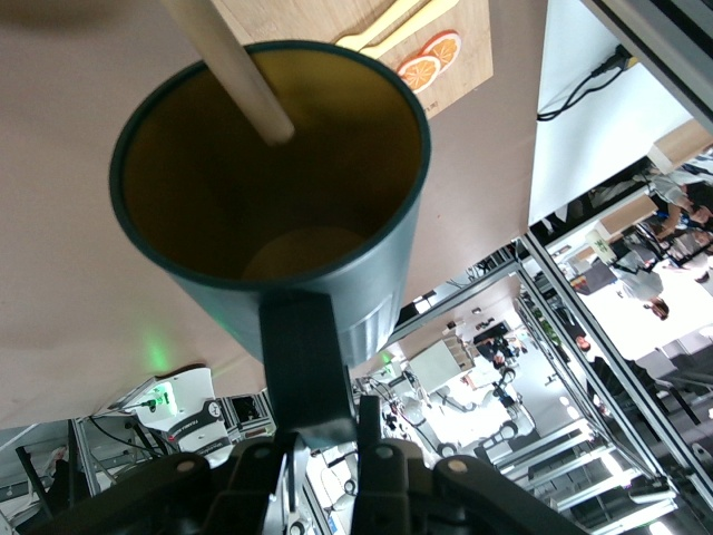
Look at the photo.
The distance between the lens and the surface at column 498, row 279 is 220.4cm.
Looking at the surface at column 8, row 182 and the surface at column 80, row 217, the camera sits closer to the surface at column 8, row 182.
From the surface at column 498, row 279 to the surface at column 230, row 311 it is 222.0cm.
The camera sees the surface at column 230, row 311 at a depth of 11.1cm.
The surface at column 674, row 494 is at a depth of 121.8cm.
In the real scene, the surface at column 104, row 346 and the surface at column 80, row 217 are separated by 36.5cm, point to point.
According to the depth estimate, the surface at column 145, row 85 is 37.0cm from the camera.
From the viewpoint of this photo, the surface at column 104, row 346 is 74.5cm away.
